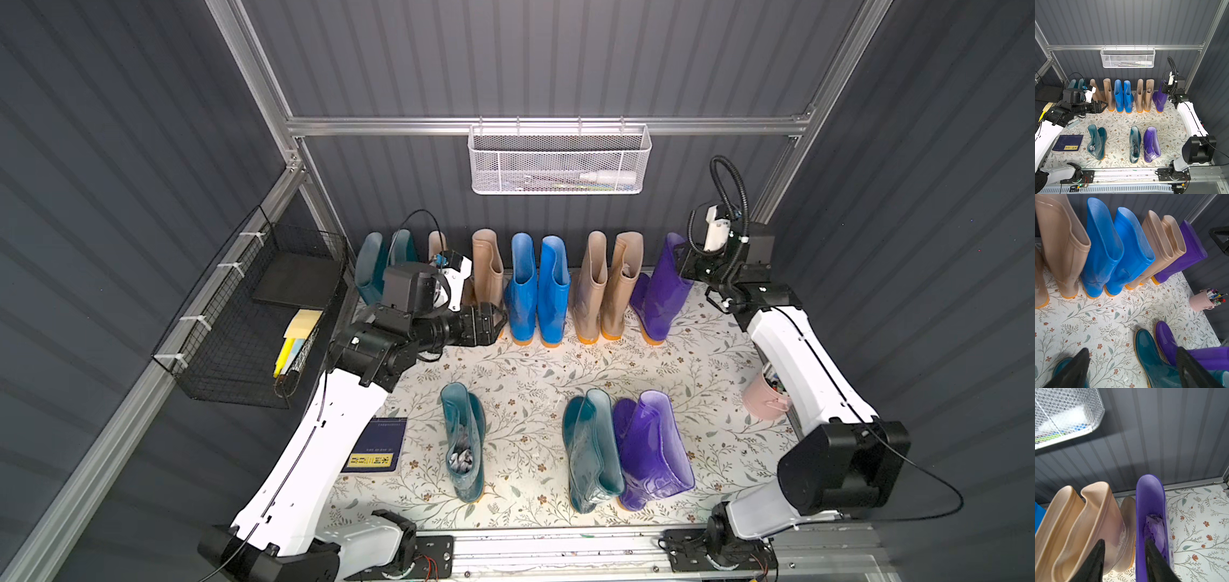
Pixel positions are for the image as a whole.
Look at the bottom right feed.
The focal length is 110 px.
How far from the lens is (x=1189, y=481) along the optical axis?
0.500 m

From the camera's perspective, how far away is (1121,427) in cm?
31.6

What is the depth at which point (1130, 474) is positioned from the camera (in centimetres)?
46.4

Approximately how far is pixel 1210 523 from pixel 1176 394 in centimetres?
37.1

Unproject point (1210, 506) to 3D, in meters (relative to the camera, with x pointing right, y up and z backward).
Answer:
(0.276, -0.072, -0.406)

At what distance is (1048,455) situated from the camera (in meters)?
0.386

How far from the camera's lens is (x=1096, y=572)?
0.071 metres

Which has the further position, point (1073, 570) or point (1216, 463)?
point (1216, 463)

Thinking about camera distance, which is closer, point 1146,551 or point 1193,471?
point 1146,551

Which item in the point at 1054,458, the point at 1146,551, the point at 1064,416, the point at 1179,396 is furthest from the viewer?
the point at 1054,458

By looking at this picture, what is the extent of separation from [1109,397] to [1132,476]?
0.275 m

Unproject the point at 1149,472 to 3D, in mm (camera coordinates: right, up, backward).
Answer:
(72, 50, -457)

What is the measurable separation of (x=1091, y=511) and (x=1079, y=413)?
0.166m

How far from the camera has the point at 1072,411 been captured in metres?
0.185

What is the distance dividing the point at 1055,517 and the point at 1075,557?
8.0 cm

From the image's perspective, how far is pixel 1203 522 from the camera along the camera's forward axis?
0.382 m

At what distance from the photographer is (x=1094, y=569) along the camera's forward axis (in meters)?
0.067
